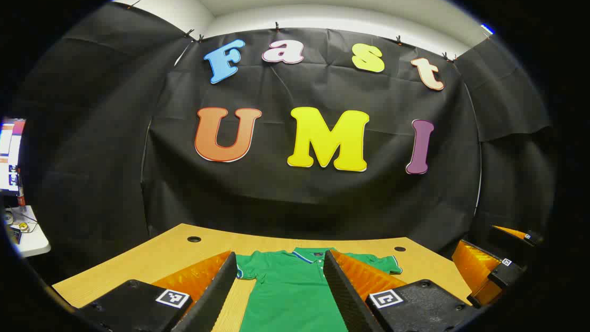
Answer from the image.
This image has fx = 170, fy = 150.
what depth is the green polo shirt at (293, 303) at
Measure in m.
About 0.235 meters.
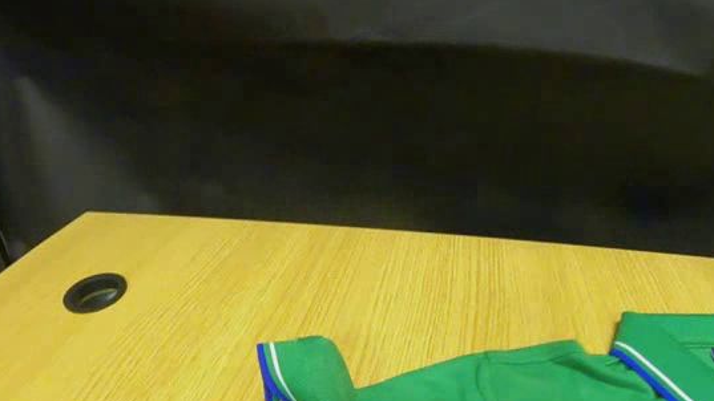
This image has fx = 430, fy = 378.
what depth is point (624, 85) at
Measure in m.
About 0.249 meters.
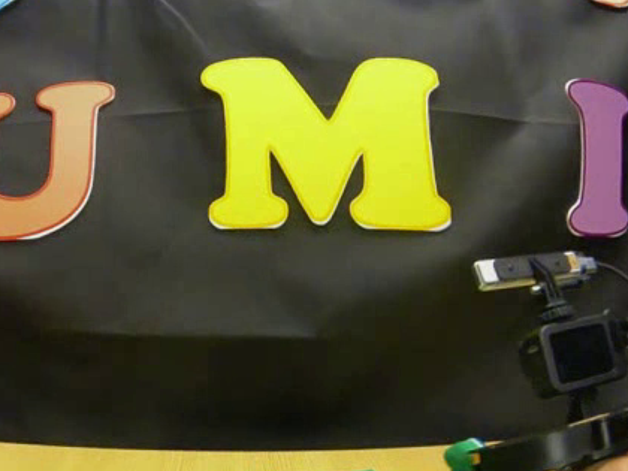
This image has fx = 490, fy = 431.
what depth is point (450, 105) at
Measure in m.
About 0.681 meters.
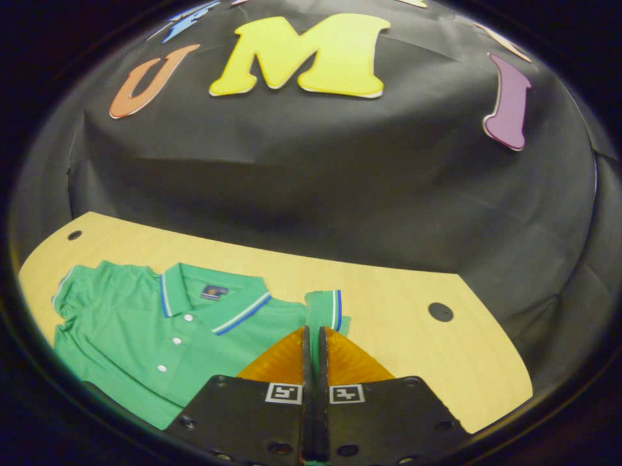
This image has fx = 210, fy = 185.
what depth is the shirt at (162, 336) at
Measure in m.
About 0.166 meters.
